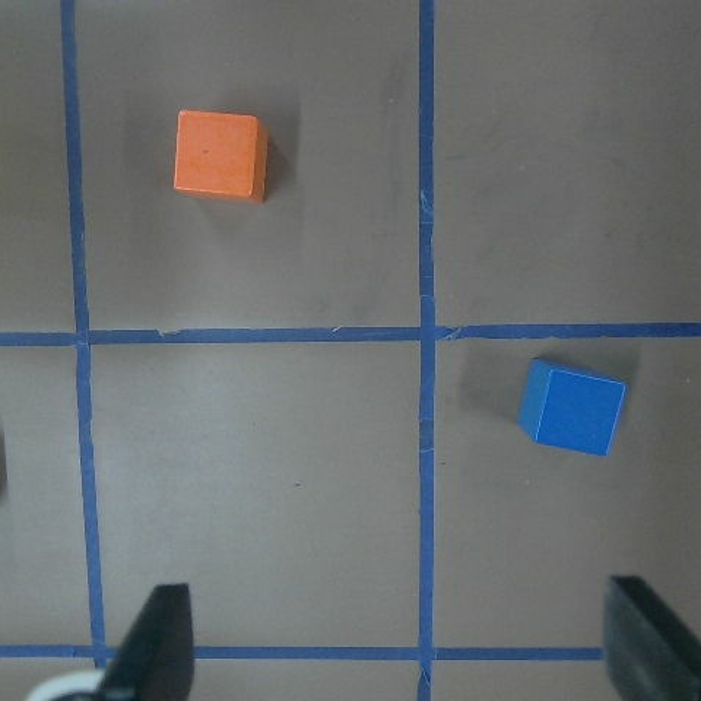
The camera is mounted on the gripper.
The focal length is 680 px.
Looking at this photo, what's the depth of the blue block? 427 mm
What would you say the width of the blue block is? 63 mm
